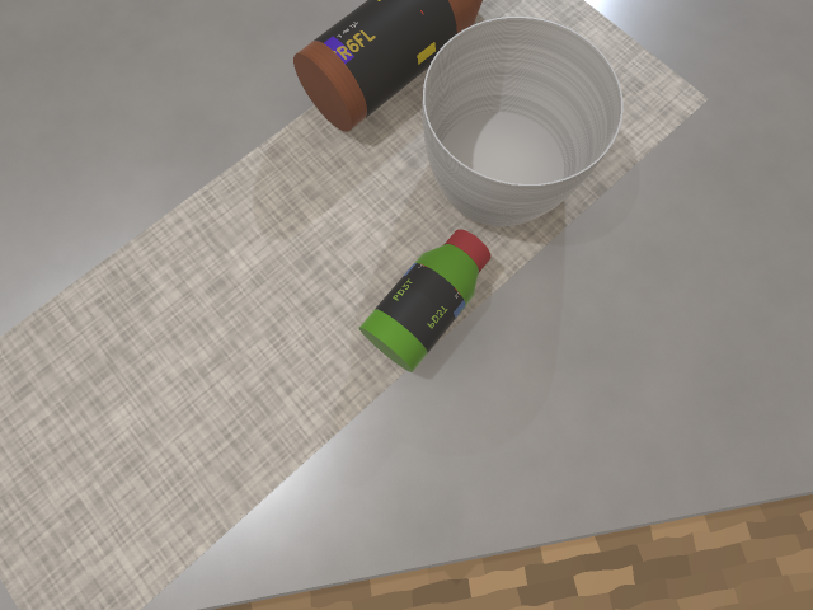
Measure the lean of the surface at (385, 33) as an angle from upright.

66°

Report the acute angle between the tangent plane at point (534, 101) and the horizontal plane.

75°

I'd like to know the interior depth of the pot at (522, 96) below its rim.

7.7 cm

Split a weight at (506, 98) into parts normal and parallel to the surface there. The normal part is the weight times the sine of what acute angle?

16°

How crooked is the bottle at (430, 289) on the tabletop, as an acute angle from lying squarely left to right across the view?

51°

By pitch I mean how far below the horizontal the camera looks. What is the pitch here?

74°

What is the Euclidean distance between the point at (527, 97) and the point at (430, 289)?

17.5 cm

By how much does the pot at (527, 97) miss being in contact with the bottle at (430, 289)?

1.6 cm

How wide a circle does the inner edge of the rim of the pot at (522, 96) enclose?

11.7 cm

